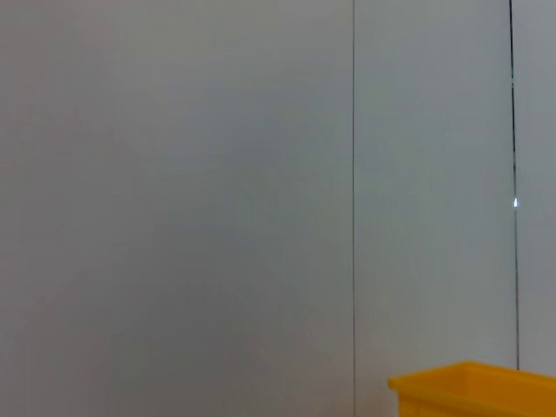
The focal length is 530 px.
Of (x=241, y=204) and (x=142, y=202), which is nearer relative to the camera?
(x=142, y=202)

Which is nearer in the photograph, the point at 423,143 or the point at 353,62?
the point at 353,62

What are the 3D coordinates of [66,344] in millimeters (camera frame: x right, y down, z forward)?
(-162, 106, 421)

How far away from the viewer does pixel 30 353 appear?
15.93 inches

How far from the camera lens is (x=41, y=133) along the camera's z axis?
415mm

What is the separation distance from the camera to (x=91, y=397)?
431 millimetres

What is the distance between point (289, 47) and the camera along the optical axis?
0.58 metres

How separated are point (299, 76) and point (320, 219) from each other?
0.16 meters

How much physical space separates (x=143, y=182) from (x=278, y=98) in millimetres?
183

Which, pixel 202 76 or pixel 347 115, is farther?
pixel 347 115

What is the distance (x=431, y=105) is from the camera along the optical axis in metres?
0.75

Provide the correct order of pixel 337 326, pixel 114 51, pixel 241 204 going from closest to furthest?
pixel 114 51, pixel 241 204, pixel 337 326

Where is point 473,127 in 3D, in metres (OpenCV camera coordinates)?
(0.308, -0.129, 0.818)

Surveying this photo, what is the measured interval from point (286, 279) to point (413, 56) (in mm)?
373

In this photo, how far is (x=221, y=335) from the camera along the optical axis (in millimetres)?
507

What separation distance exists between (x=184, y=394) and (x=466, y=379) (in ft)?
1.06

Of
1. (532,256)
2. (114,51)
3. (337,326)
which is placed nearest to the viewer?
(114,51)

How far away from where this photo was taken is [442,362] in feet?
2.41

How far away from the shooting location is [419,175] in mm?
722

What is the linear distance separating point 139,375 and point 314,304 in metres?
0.21

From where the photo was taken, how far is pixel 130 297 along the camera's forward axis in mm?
454

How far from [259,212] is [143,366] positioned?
184mm

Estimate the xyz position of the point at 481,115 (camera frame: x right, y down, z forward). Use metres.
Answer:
(0.328, -0.149, 0.835)
